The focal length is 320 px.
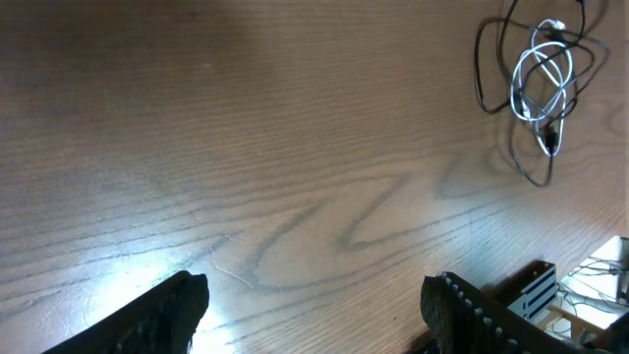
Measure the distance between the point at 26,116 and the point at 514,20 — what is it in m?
0.528

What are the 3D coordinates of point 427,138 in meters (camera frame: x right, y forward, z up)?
(0.122, 0.355, 0.044)

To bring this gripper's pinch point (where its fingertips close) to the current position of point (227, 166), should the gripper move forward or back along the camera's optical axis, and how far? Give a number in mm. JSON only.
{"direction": "forward", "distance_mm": 150}

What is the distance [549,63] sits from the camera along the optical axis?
1.568ft

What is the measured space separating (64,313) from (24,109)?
0.127 meters

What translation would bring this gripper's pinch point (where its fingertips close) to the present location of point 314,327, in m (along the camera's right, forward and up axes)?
(-0.002, 0.201, -0.107)

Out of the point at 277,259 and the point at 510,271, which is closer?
the point at 277,259

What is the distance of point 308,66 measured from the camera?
0.275m

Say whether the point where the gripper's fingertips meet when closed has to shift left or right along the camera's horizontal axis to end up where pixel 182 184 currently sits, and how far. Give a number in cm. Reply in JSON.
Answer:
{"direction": "left", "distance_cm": 9.6}

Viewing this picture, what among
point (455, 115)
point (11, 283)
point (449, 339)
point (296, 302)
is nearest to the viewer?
point (449, 339)

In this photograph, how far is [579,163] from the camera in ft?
1.817

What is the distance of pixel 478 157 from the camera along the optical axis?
15.91 inches

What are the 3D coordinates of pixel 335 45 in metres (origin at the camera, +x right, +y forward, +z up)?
(0.017, 0.287, 0.119)

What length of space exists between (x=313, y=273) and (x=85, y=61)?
233 millimetres

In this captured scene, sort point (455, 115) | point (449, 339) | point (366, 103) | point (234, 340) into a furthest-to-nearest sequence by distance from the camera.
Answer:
point (455, 115), point (366, 103), point (234, 340), point (449, 339)

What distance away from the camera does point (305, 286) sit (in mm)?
289

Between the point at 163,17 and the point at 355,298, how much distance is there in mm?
290

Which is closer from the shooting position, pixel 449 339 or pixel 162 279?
pixel 449 339

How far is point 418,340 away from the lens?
37.1cm

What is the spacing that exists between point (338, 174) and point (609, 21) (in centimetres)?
64.3

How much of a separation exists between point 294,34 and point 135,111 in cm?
13.8

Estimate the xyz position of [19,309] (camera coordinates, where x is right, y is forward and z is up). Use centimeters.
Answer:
(-17.8, 18.9, -7.9)

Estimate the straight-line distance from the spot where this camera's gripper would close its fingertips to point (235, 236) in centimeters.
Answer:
17.0

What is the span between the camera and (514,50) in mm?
429

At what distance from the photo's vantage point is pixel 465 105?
385mm

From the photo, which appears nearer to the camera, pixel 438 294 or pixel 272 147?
pixel 438 294

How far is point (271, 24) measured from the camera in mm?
255
